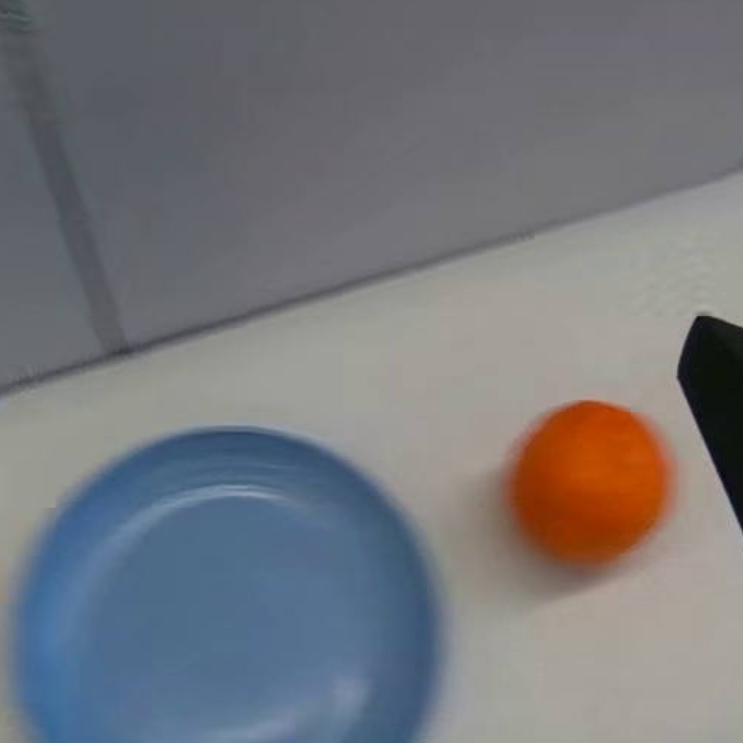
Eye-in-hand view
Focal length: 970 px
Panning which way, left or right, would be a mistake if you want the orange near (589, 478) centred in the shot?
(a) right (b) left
b
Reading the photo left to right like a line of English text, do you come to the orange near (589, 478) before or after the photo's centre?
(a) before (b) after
b
